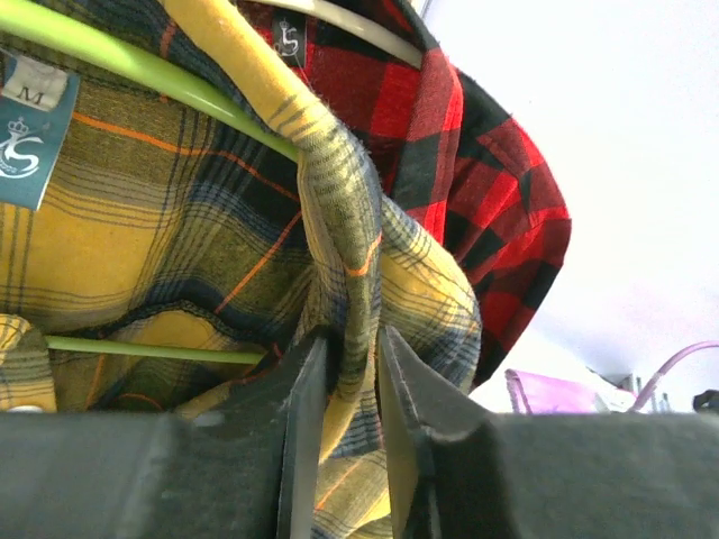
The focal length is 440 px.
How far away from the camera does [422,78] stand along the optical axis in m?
0.189

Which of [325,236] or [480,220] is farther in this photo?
[480,220]

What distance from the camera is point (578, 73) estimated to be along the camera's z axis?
705mm

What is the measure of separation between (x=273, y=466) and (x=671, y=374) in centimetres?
107.4

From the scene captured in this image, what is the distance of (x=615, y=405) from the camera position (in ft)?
2.600

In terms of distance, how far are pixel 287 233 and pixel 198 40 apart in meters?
0.075

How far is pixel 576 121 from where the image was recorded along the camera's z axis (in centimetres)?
73.8

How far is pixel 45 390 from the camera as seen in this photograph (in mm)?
167

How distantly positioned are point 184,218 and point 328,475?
0.147 m

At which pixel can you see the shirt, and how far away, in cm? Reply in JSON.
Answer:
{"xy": [135, 225], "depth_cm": 14.7}

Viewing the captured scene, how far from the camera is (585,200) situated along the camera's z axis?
0.792 meters

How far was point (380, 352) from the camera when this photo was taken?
128mm

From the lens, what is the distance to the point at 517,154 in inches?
10.24

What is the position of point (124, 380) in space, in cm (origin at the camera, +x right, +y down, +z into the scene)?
(-13.4, 5.9, 24.4)

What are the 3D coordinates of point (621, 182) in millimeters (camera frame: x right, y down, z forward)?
(451, -163, 753)

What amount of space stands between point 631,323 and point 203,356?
899mm

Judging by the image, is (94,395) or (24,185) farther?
(94,395)

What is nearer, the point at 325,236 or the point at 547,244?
the point at 325,236

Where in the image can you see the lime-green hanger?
(146, 79)
